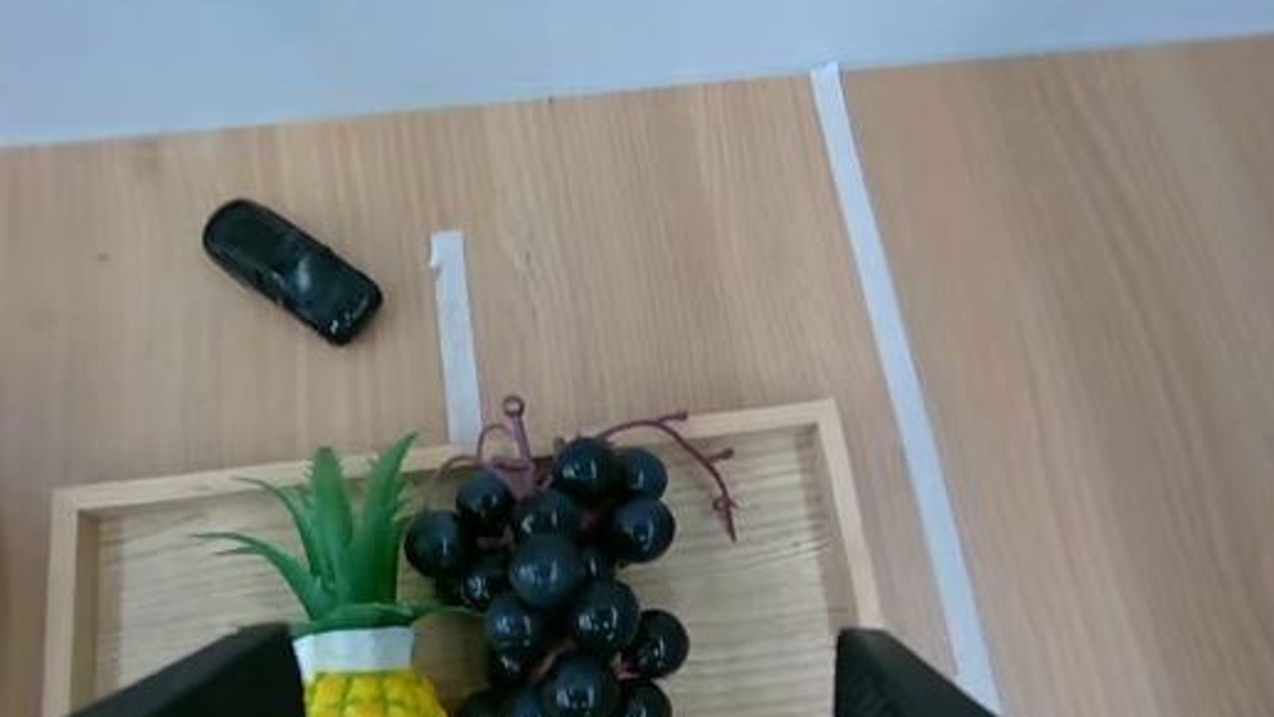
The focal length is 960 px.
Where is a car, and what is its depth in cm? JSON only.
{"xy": [272, 257], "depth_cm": 34.2}
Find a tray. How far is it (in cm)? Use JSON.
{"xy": [141, 595], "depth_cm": 31.4}
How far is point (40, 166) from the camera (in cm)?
36.9
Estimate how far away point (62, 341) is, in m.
0.348
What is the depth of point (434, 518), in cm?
29.5
